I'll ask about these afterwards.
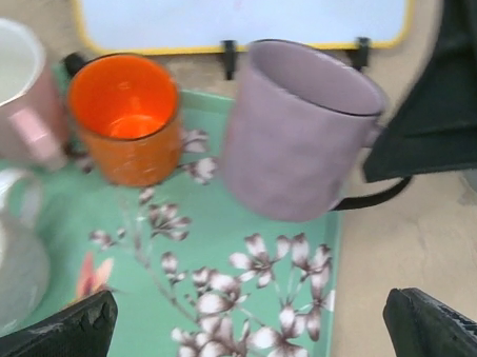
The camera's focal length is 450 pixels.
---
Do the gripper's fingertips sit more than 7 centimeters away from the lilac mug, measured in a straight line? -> Yes.
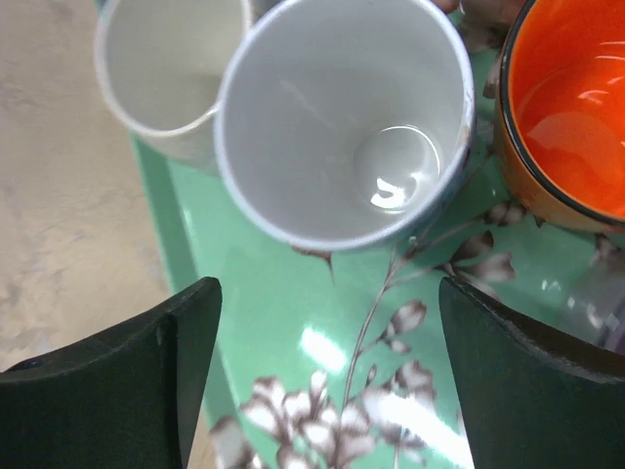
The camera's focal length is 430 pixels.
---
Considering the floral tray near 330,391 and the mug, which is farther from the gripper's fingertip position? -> floral tray
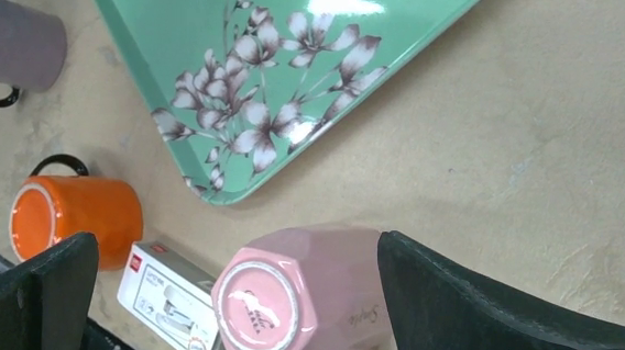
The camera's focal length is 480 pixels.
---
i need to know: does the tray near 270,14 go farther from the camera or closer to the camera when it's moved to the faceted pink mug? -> closer
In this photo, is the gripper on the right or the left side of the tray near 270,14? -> left
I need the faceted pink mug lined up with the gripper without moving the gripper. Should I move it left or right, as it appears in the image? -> left
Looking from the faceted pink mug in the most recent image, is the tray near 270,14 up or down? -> up
